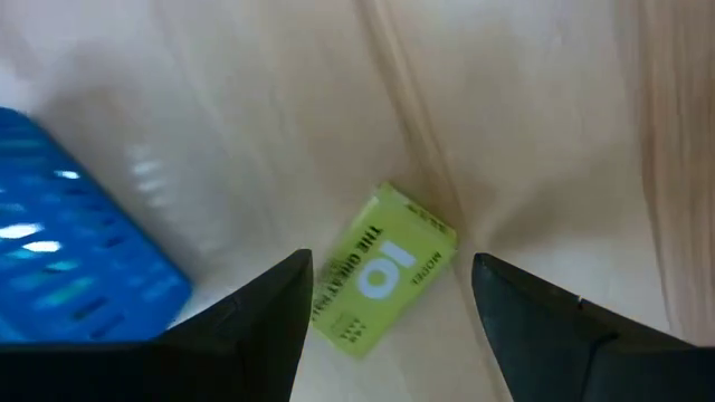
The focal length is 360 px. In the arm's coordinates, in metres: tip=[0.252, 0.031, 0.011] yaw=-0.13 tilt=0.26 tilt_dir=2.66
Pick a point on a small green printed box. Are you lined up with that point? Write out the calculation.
Small green printed box: at (393, 251)
Where the gripper would land: (396, 261)
Offset right in the image ≈ -0.001 m
Offset up in the image ≈ 0.003 m
Image right, in the arm's axes = (cos(yaw), sin(yaw)) = (cos(-0.13), sin(-0.13)) = (0.992, -0.130)
Image up, in the arm's axes = (-sin(yaw), cos(yaw)) = (0.130, 0.992)
Move = offset right × image right + offset up × image up = -0.001 × (0.992, -0.130) + 0.003 × (0.130, 0.992) = (-0.001, 0.003) m
Goal = tip + move = (0.252, 0.031) + (-0.001, 0.003) = (0.251, 0.034) m
Distance to move = √((-0.001)² + 0.003²) = 0.003 m
Lined up (within 0.02 m)? 0.003 < 0.02, so yes
